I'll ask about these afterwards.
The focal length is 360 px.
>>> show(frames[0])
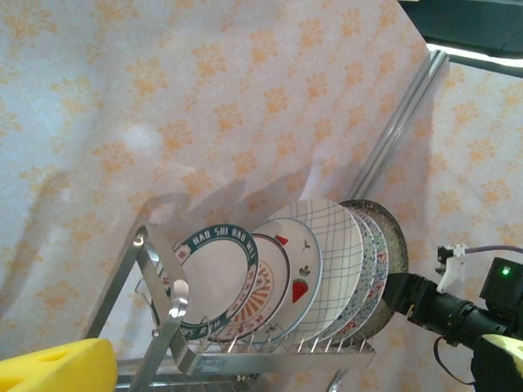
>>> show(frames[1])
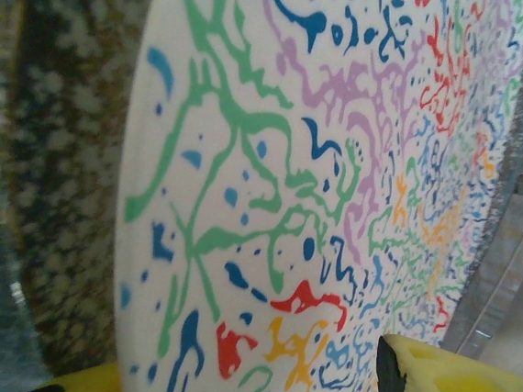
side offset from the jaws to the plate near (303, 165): Right 0.2 cm
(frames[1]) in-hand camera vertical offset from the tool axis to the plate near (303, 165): Up 4.5 cm
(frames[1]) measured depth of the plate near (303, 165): 8.9 cm
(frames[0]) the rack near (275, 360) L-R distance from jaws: Left 2.3 cm
